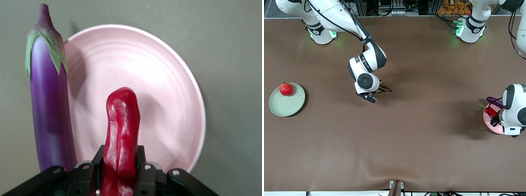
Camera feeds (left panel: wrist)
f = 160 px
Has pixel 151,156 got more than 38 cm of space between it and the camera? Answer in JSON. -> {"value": false}
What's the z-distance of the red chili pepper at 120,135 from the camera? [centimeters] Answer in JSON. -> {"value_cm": 12.5}
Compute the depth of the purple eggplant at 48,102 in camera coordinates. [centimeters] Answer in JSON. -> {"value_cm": 16.3}
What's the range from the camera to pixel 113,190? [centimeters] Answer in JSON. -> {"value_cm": 11.9}
